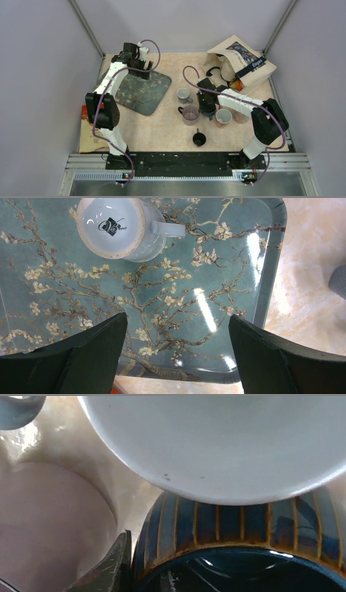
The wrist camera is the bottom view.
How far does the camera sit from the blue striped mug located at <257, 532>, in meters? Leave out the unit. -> 0.089
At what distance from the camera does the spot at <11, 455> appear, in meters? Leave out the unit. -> 0.178
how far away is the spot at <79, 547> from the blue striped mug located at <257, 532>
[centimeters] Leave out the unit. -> 8.7
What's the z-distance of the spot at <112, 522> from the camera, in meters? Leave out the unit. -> 0.181
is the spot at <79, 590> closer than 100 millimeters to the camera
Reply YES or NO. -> YES
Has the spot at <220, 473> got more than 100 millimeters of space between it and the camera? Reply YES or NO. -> NO
